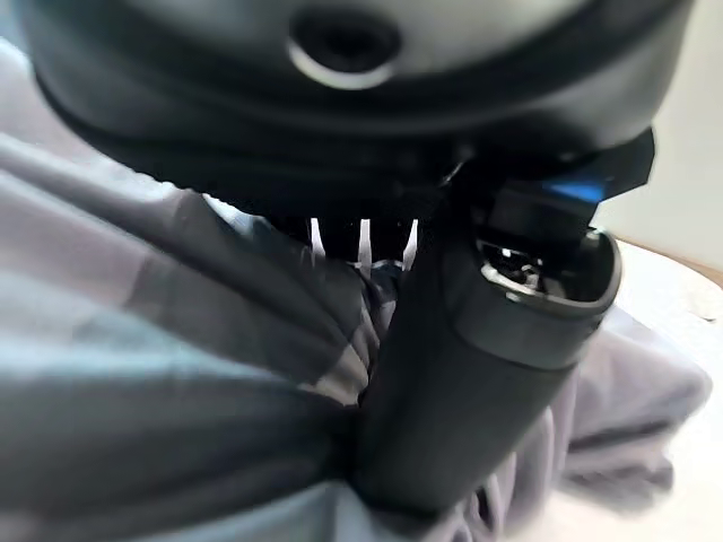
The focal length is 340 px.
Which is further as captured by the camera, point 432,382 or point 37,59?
point 432,382

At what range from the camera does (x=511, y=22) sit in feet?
0.128

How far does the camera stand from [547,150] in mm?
60

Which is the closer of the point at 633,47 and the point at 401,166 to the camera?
the point at 633,47

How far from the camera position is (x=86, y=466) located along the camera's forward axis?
9.5 cm

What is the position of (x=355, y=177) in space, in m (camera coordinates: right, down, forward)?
(-0.004, -0.021, 0.066)

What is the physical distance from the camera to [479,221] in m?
0.068

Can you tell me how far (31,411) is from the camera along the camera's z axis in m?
0.093

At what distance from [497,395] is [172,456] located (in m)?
0.097

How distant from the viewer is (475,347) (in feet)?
0.223

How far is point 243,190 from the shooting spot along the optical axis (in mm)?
70

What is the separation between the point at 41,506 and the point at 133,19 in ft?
0.393

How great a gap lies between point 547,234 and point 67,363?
0.452ft

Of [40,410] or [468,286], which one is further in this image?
[40,410]

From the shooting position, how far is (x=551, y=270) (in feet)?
0.226

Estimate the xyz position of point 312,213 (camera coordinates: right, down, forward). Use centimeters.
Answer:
(-1.6, -1.7, 8.1)

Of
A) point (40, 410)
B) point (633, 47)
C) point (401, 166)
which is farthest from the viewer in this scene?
point (40, 410)

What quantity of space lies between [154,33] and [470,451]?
3.81 inches

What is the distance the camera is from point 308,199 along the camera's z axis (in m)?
0.074

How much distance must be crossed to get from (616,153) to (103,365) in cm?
14.6

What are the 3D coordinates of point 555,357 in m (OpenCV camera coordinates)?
(0.035, 0.014, 0.067)

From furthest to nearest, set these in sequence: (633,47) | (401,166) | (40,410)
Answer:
(40,410) > (401,166) > (633,47)
